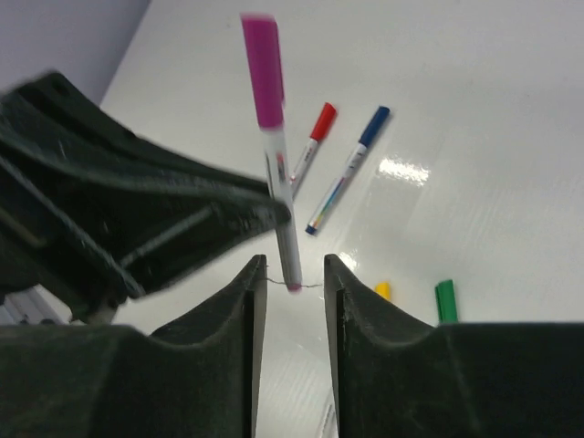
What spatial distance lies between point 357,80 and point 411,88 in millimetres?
60

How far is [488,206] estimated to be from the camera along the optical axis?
0.928 ft

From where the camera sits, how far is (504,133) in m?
0.291

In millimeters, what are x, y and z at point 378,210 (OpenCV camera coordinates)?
(73, -12, 327)

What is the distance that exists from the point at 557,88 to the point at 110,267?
0.338 metres

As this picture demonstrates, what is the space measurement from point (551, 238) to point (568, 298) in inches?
1.70

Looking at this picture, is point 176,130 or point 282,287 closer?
point 282,287

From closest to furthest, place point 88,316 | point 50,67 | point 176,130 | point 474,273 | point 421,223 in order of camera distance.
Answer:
1. point 88,316
2. point 474,273
3. point 421,223
4. point 176,130
5. point 50,67

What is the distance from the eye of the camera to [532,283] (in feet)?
0.839

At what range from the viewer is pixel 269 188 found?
16.8cm

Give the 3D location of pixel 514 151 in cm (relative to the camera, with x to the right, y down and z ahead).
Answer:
(17.3, -5.8, 28.4)

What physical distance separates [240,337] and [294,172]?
0.306 m

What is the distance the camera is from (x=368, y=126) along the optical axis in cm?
34.4

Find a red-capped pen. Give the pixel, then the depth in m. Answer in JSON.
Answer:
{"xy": [312, 144], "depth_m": 0.372}

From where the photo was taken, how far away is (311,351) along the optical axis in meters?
0.324

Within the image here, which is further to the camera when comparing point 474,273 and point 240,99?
point 240,99

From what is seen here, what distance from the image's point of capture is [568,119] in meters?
0.271

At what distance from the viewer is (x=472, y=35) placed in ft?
1.068

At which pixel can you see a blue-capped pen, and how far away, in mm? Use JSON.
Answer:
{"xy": [350, 170], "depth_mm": 345}
